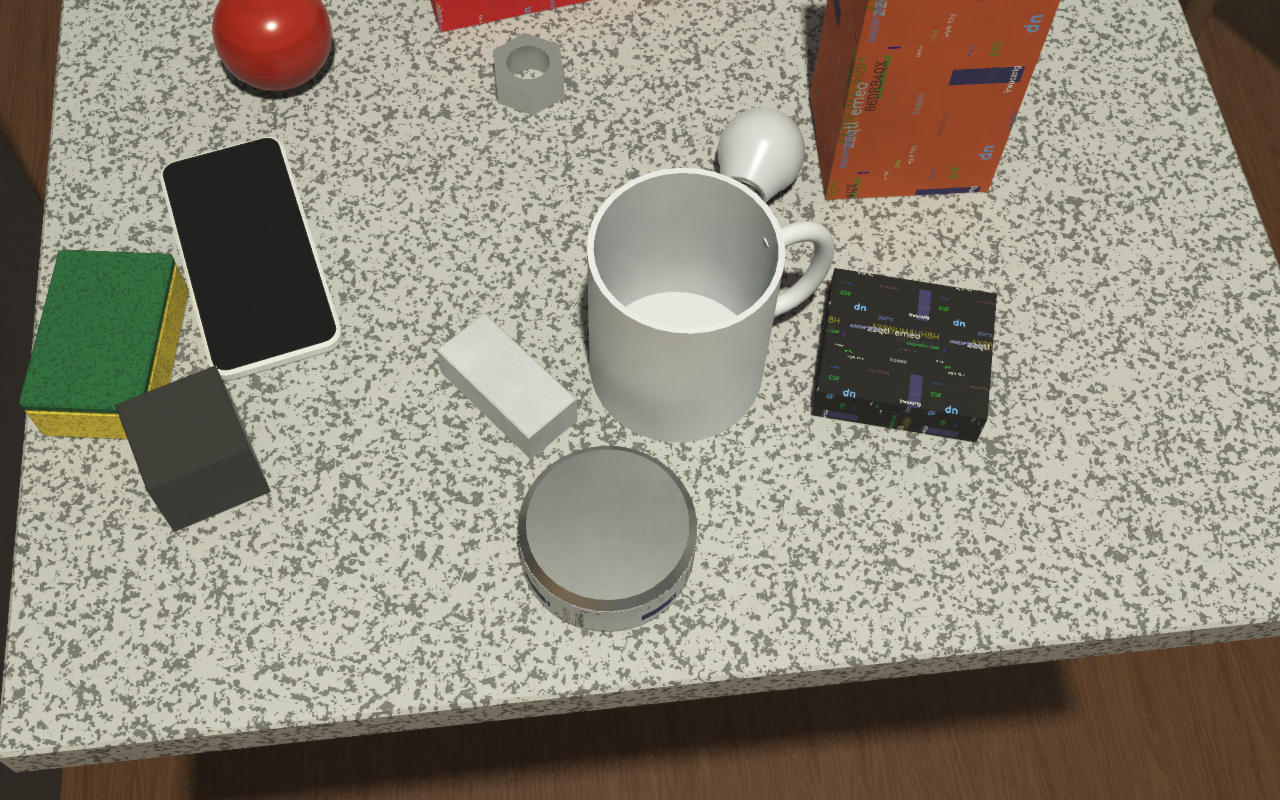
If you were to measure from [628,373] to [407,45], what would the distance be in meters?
0.290

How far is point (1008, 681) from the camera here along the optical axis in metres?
1.603

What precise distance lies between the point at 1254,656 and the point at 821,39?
1098mm

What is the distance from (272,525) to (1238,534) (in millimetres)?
480

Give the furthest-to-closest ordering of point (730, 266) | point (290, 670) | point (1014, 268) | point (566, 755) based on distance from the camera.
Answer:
point (566, 755) → point (1014, 268) → point (730, 266) → point (290, 670)

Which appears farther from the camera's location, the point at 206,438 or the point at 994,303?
the point at 994,303

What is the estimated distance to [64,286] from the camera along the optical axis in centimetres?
75.5

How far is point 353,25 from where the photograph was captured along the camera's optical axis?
886 mm

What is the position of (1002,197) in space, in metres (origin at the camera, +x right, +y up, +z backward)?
(0.204, 0.114, -0.835)

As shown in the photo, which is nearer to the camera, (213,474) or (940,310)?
(213,474)

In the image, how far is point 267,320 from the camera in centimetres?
77.9

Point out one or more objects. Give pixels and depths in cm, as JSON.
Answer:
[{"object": "cube", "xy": [192, 448], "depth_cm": 69.7}, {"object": "box", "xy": [507, 385], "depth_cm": 74.4}]

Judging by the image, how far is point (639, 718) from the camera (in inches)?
62.07

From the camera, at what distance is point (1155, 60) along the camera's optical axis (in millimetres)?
884

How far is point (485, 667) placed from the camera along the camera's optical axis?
2.302 ft

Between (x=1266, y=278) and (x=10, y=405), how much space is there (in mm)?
1186

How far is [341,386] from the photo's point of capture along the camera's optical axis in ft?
2.529

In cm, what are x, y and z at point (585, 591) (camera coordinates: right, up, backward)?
(-2.5, -8.8, -68.3)
